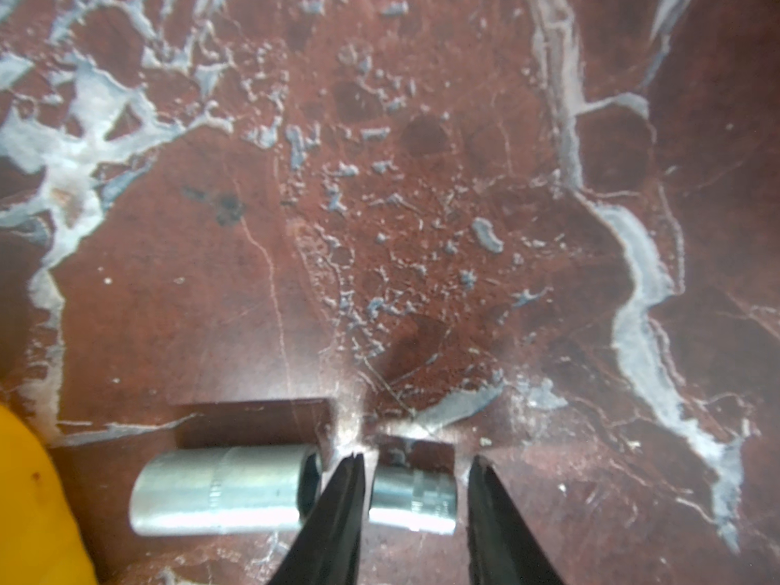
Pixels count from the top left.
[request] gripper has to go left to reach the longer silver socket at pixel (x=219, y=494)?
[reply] yes
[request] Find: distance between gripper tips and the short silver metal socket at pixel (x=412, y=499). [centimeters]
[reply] 0.6 centimeters
